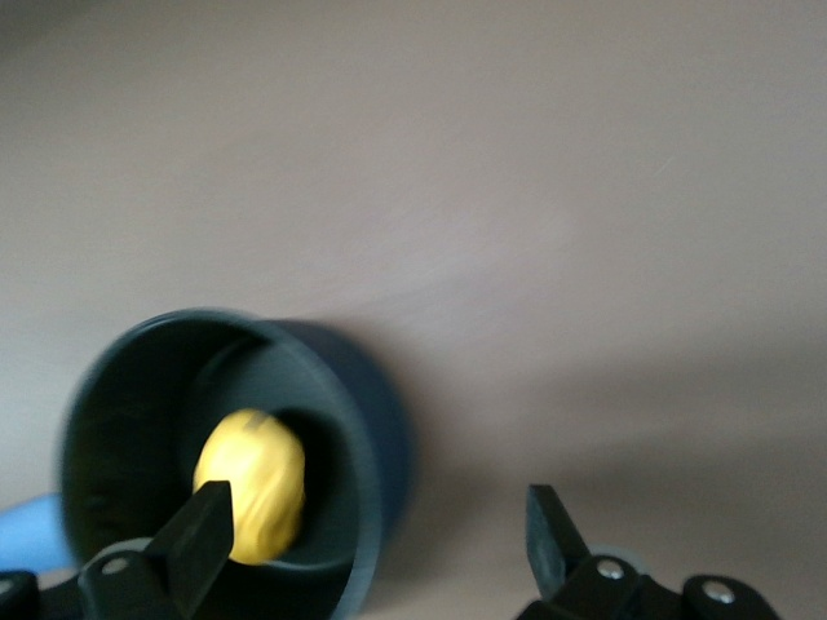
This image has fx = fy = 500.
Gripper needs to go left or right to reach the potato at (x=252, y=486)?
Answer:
left
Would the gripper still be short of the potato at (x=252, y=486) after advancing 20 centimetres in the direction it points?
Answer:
no
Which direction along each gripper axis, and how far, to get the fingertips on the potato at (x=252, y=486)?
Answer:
7.4 centimetres left; 4.3 centimetres down; 9.4 centimetres forward
